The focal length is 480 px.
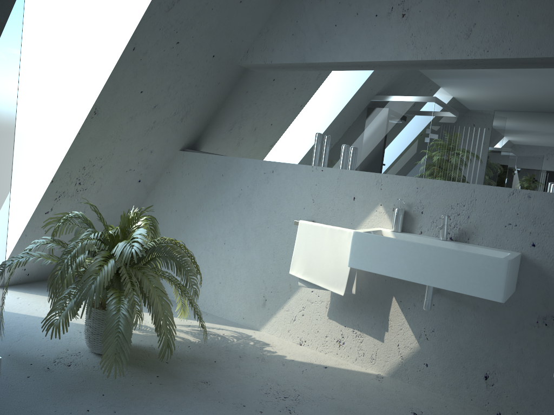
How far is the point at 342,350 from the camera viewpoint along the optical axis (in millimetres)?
3106

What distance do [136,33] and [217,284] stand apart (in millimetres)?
1869

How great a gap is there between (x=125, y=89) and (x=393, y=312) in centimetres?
219

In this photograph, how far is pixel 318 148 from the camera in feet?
10.6

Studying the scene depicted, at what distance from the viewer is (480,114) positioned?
2.75 meters

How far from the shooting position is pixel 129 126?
11.0ft

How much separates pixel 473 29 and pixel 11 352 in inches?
123

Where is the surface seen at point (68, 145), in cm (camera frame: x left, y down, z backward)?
(137, -41, -316)

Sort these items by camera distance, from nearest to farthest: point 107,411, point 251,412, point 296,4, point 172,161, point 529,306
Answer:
point 107,411
point 251,412
point 529,306
point 296,4
point 172,161

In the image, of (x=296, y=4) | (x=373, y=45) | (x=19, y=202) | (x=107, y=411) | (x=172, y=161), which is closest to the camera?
(x=107, y=411)

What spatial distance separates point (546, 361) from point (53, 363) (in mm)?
2584

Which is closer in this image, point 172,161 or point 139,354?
point 139,354

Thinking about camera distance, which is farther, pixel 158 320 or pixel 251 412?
pixel 158 320

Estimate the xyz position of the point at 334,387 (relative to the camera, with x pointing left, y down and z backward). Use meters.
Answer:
(-0.32, 1.01, -2.69)

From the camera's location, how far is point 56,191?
3.39 metres

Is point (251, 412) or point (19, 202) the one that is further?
point (19, 202)

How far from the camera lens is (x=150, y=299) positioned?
253cm

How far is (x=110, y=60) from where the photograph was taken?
293 cm

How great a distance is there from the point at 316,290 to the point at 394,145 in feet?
3.53

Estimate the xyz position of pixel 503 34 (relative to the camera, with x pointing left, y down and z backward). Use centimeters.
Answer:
(-121, -93, -257)

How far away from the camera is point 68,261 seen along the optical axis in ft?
7.83

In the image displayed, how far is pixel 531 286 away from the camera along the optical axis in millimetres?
2506

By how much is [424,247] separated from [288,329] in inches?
51.3
